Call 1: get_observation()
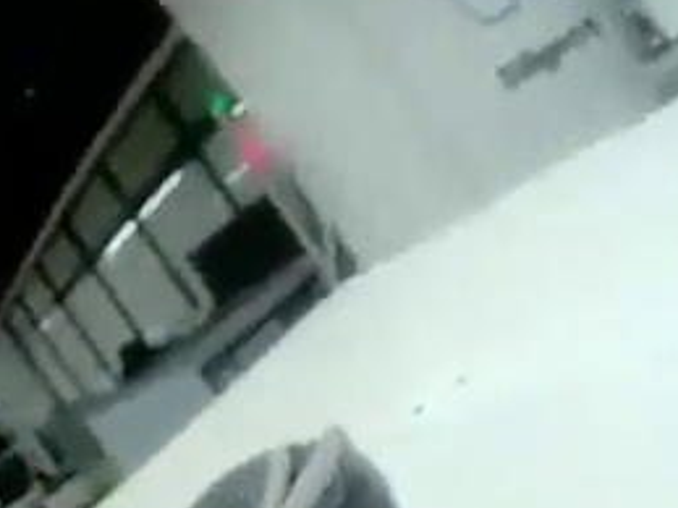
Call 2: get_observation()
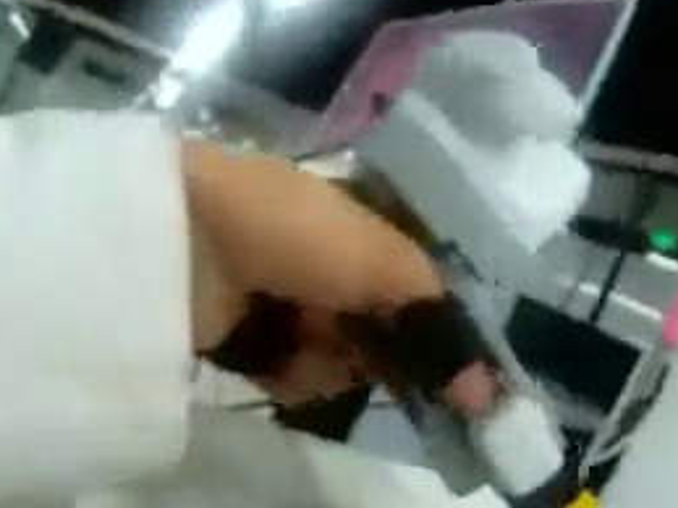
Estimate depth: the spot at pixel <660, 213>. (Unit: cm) about 327 cm
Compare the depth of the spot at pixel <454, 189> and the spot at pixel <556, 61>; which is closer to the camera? the spot at pixel <454, 189>
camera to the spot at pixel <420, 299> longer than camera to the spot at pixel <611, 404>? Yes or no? no
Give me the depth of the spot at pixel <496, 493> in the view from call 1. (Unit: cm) about 22 cm
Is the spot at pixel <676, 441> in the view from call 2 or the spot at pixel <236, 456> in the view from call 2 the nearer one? the spot at pixel <236, 456> in the view from call 2
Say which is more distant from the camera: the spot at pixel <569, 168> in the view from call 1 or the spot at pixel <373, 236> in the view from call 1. the spot at pixel <373, 236> in the view from call 1
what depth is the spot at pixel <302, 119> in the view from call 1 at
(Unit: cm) about 269 cm
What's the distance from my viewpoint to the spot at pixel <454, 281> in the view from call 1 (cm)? about 60 cm
